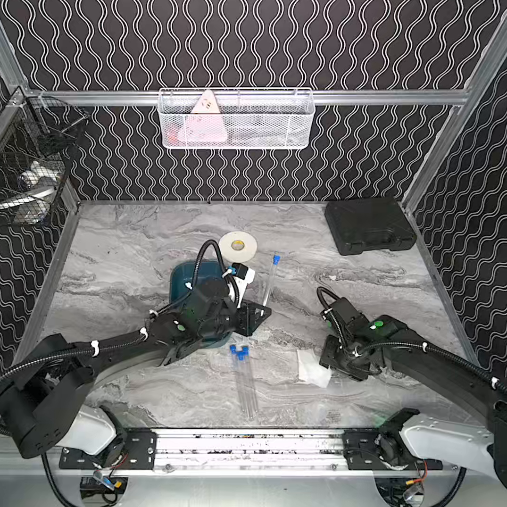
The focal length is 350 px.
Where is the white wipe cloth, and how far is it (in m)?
(309, 369), 0.849 m
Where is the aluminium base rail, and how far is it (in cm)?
(111, 449), 65.2 cm
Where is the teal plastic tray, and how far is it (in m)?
(182, 273), 0.986 m
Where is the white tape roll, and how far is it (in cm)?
(235, 247), 110.9 cm
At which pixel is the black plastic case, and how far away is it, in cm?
(359, 225), 109.8 cm
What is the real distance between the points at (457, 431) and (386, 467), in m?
0.26
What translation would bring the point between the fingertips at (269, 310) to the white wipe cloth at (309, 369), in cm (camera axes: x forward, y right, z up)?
4.1, 10.2, -15.2
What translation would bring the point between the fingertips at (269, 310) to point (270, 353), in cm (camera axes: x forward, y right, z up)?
9.3, 1.5, -13.0
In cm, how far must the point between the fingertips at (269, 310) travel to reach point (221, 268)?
16.6
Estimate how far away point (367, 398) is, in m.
0.83
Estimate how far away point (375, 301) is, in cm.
99.4
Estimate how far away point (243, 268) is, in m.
0.76
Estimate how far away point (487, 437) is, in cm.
50.2
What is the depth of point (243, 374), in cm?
86.4
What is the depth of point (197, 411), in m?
0.82
